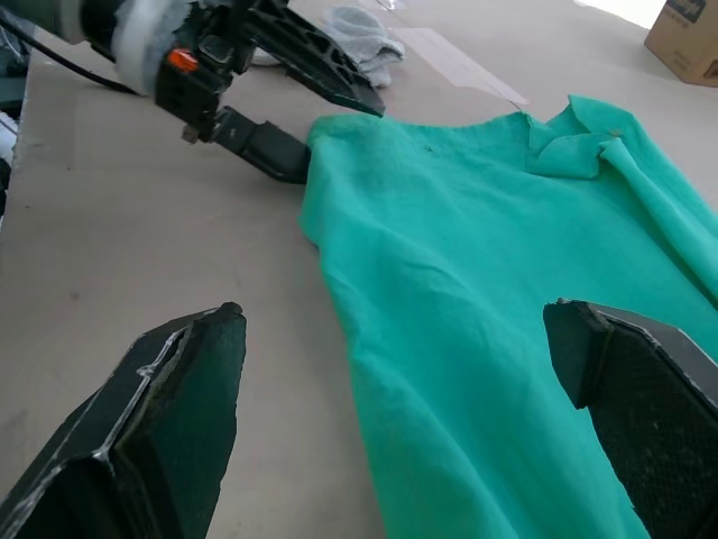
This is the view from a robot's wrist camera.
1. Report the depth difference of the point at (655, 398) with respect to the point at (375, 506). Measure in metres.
-0.073m
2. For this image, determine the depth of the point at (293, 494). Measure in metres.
0.143m
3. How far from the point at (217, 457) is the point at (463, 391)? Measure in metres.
0.110m
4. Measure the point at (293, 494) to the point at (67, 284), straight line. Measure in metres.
0.139m
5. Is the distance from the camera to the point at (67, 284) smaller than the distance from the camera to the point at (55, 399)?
No
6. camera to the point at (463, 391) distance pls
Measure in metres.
0.166m
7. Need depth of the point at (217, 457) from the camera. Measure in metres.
0.078m
